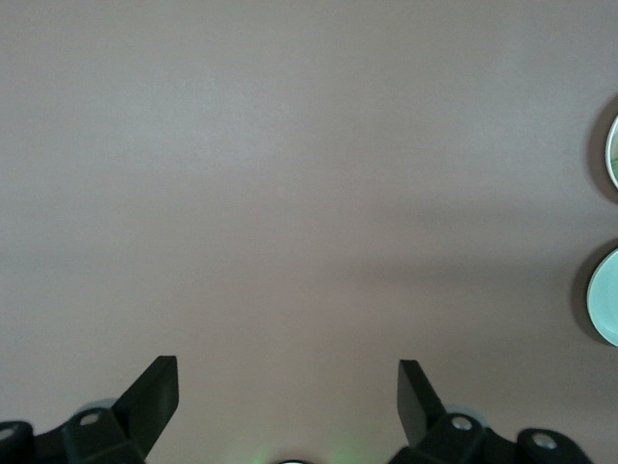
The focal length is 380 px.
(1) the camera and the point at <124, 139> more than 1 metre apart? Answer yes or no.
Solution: No
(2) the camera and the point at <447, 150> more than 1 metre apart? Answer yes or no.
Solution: No
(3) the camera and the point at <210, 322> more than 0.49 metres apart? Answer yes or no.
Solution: Yes
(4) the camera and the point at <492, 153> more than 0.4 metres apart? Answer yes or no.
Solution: Yes
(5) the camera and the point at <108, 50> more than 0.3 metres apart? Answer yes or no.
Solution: Yes
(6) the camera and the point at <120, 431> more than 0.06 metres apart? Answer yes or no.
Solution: Yes
